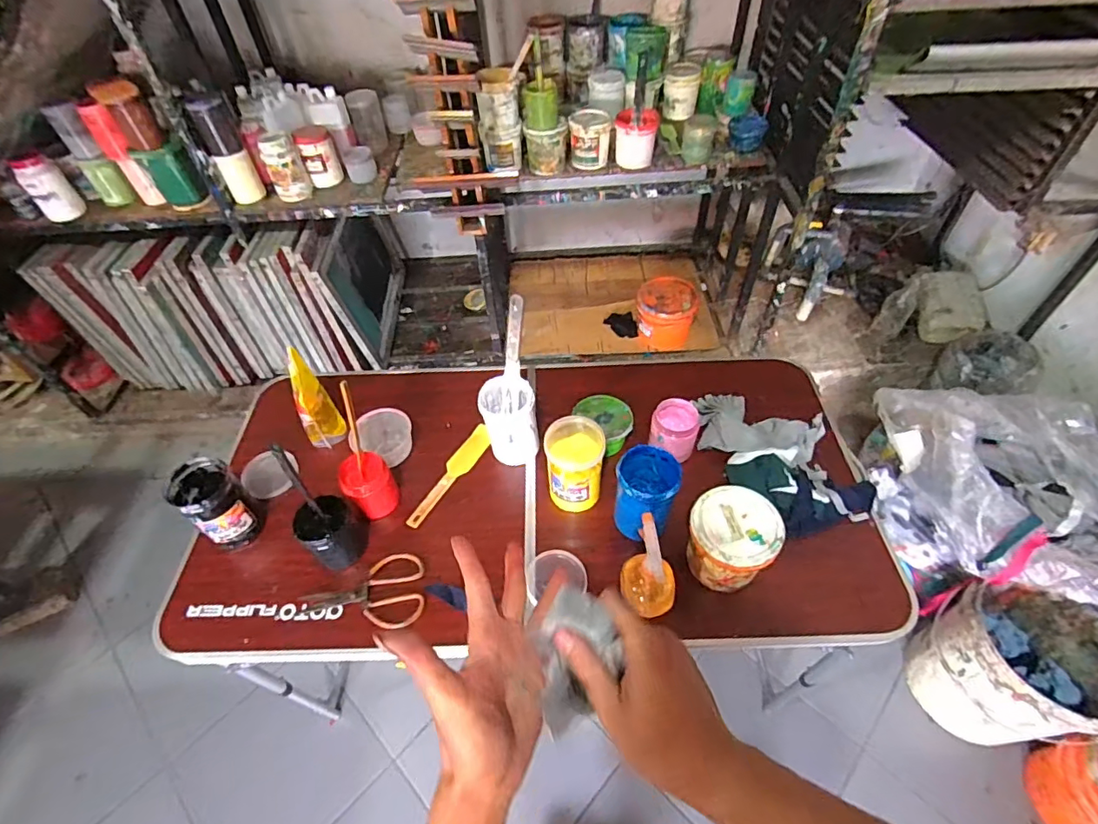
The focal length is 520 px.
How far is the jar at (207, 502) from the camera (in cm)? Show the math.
Opposite edges: (177, 467), (253, 538)
True span: about 17.7 cm
Apparent span = sqrt((253 - 177)^2 + (538 - 467)^2) = 104 px
Depth = focal length * true span / apparent span = 520 * 17.7 / 104 = 88.5 cm
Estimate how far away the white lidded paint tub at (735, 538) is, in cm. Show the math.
Opposite edges: (732, 485), (732, 592)
True span: about 16.7 cm
Apparent span = 592 - 485 = 107 px
Depth = focal length * true span / apparent span = 520 * 16.7 / 107 = 81.2 cm
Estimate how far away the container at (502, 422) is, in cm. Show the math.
Opposite edges: (504, 375), (504, 465)
True span: about 16.7 cm
Apparent span = 465 - 375 = 90 px
Depth = focal length * true span / apparent span = 520 * 16.7 / 90 = 96.5 cm
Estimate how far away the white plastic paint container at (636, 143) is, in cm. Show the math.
Opposite edges: (633, 107), (633, 171)
True span: about 18.7 cm
Apparent span = 171 - 107 = 64 px
Depth = focal length * true span / apparent span = 520 * 18.7 / 64 = 151.9 cm
